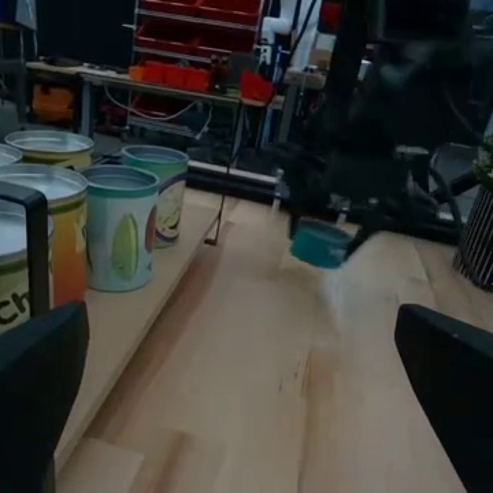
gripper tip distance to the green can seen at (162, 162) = 30.9 cm
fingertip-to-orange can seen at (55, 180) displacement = left by 10.5 cm; up by 0.5 cm; forward by 16.7 cm
